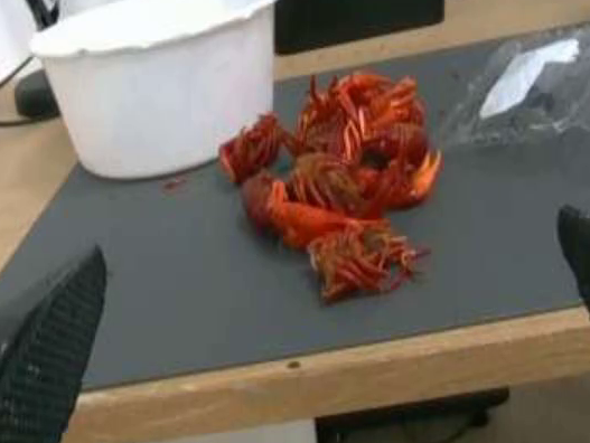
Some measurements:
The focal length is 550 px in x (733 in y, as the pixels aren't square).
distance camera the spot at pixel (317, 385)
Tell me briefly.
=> Approximately 25 centimeters.
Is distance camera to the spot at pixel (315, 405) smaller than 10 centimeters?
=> no
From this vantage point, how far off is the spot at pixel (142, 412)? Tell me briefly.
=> It's 25 centimeters away.
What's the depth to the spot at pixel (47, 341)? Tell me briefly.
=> It's about 9 centimeters away.
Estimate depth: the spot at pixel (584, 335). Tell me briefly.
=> Roughly 24 centimeters.
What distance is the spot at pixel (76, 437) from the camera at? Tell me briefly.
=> 25 centimeters, roughly.
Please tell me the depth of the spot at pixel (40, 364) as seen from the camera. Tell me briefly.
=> I'd say 9 centimeters.
